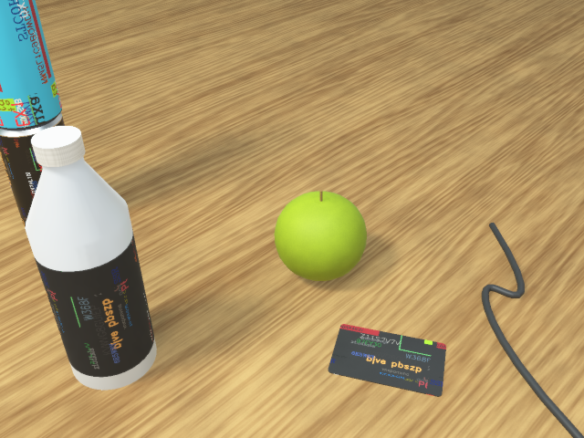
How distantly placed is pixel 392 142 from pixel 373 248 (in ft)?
0.73

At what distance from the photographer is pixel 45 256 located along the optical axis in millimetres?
379

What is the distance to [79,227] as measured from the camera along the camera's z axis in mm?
371

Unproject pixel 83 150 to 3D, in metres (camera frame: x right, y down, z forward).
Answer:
(-0.131, -0.043, 0.369)

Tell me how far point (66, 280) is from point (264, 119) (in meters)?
0.49

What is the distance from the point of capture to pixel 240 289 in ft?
1.78

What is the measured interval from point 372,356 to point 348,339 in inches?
0.99

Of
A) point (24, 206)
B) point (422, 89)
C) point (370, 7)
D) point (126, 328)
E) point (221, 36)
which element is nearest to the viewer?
point (126, 328)

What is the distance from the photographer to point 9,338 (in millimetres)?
495

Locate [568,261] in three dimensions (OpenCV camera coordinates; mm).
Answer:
(259, 40, 573)

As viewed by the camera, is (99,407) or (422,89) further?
(422,89)

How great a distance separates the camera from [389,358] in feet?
1.56

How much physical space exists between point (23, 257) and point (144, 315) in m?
0.21

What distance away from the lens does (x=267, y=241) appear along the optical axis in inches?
23.67

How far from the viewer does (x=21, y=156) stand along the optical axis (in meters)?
0.55

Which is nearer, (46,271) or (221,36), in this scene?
(46,271)

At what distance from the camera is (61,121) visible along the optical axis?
0.57 metres

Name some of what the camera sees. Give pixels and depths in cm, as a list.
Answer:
- card (389, 359): 47.4 cm
- bottle (88, 265): 38.2 cm
